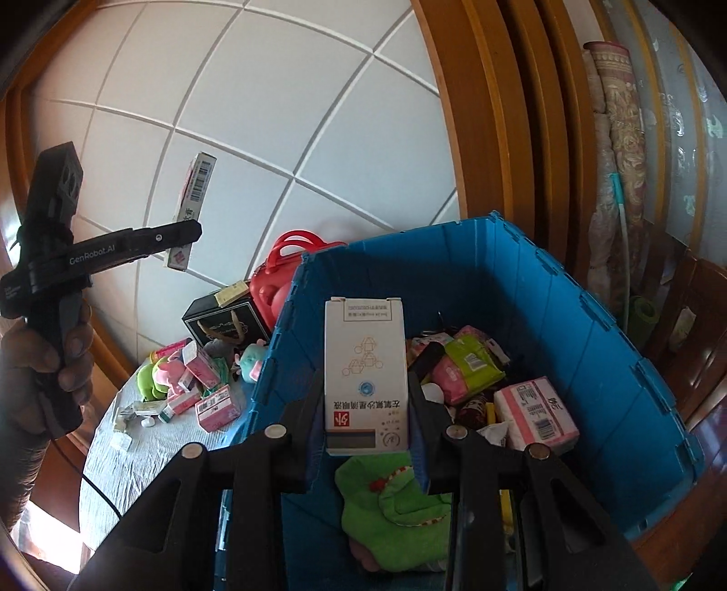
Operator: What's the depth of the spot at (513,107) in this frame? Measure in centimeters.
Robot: 48.1 cm
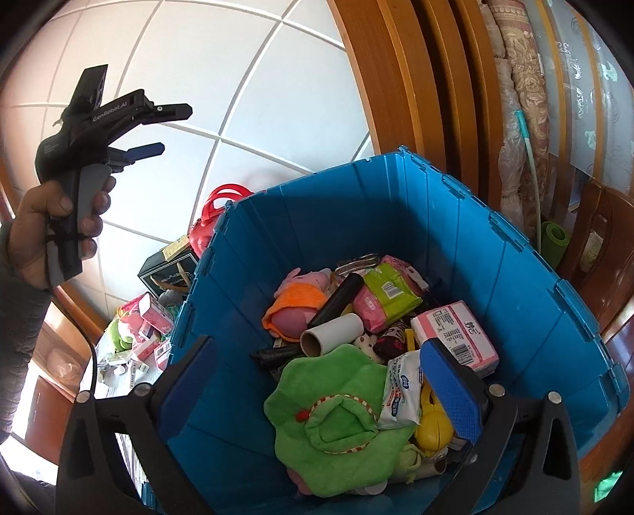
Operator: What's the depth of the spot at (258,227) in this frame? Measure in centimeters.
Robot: 54.5 cm
